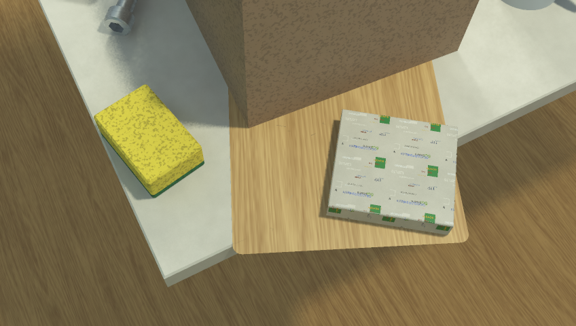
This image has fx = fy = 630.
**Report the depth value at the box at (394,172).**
622 mm

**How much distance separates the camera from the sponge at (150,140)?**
617 mm

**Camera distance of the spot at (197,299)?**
1258 mm

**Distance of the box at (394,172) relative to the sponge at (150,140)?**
242 mm

